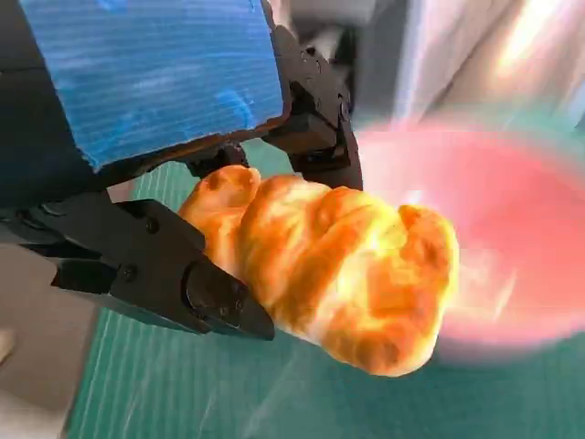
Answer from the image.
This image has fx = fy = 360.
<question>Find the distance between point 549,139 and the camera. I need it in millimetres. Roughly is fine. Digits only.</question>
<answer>469</answer>
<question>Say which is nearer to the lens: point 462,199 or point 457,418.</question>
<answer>point 457,418</answer>
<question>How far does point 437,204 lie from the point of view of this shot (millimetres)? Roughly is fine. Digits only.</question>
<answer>337</answer>
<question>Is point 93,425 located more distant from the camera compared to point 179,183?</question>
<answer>no</answer>
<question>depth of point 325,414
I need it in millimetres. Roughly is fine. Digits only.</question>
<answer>243</answer>
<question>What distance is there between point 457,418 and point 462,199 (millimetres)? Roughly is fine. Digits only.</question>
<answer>182</answer>
